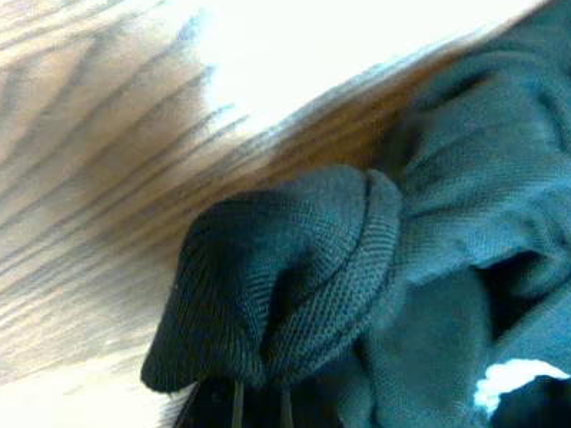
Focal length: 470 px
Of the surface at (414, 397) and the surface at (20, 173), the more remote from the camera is the surface at (20, 173).
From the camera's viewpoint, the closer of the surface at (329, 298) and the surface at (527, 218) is the surface at (329, 298).
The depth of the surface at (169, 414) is 231 mm.
